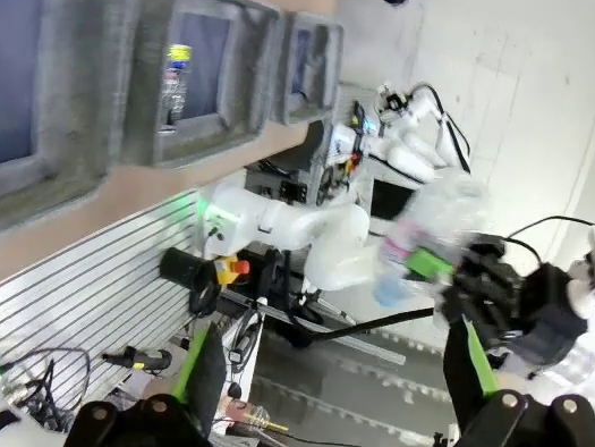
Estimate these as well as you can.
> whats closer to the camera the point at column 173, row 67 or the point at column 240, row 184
the point at column 173, row 67
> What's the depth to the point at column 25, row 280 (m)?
0.535 m
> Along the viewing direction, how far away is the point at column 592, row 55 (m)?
2.594 m
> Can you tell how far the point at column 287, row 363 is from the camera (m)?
3.705 m
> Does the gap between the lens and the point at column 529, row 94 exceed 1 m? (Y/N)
Y
